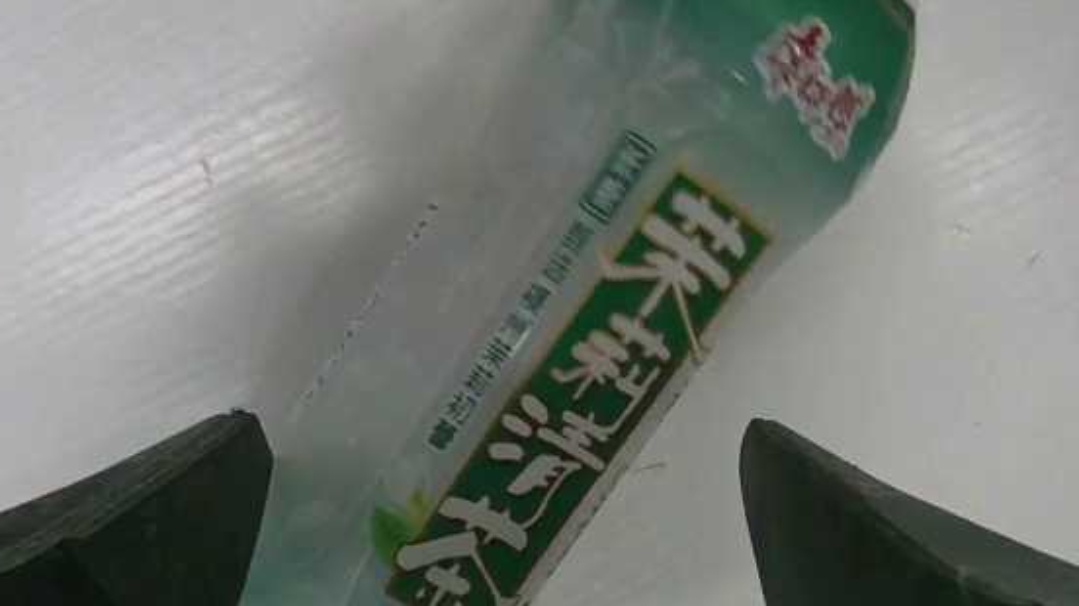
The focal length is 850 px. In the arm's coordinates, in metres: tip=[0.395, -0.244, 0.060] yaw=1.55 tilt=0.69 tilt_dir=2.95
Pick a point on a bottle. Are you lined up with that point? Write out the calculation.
Bottle: at (690, 128)
Going straight down, the gripper lands at: (500, 431)
Offset right in the picture ≈ 0.028 m
Offset up in the picture ≈ 0.052 m
Picture right, in the arm's axes = (cos(yaw), sin(yaw)) = (cos(1.55), sin(1.55)) = (0.021, 1.000)
Picture up, in the arm's axes = (-sin(yaw), cos(yaw)) = (-1.000, 0.021)
Move = offset right × picture right + offset up × picture up = 0.028 × (0.021, 1.000) + 0.052 × (-1.000, 0.021) = (-0.051, 0.029) m
New position = tip + move = (0.395, -0.244) + (-0.051, 0.029) = (0.344, -0.215) m
Length of the move = √((-0.051)² + 0.029²) = 0.059 m
Lined up (within 0.02 m)? 0.059 ≥ 0.02, so no
